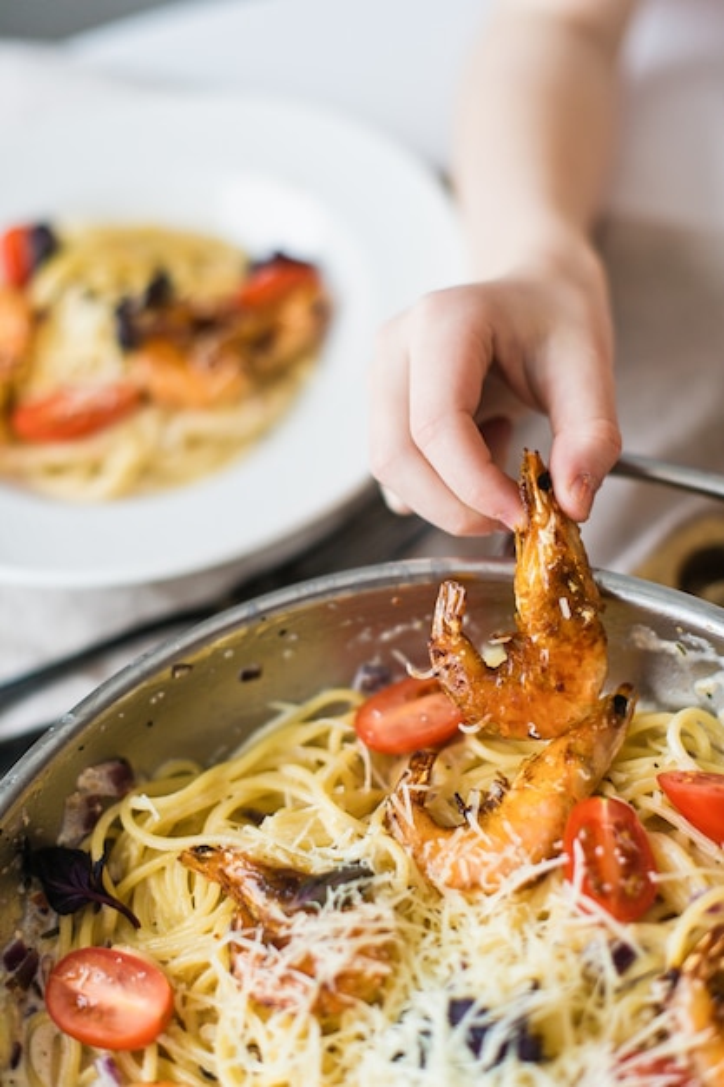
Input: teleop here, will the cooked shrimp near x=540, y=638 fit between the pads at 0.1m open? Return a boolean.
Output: true
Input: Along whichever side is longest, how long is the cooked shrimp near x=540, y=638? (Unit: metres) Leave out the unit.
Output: 0.067
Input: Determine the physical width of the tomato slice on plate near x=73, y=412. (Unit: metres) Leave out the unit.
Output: 0.019
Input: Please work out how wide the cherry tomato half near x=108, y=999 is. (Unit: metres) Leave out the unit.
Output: 0.023
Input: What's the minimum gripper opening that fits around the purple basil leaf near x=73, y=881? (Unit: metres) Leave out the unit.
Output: 0.016
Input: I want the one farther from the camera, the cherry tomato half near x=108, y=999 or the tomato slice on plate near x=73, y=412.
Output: tomato slice on plate
